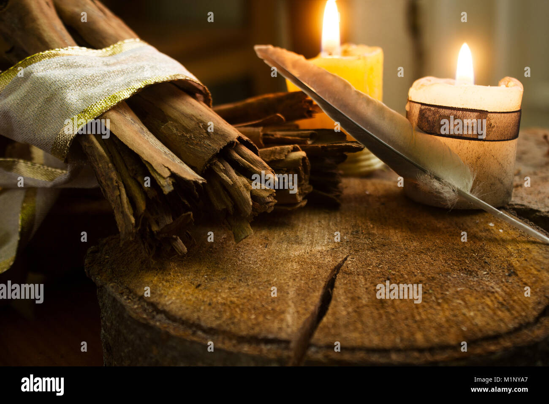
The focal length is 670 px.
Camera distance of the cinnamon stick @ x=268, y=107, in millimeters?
328 millimeters
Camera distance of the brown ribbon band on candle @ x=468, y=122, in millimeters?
281 millimeters
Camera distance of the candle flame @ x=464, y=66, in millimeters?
297 millimeters
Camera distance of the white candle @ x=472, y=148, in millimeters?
285 millimeters
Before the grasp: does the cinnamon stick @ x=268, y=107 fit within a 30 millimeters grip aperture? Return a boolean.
true
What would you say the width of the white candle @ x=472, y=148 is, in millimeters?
57 millimeters
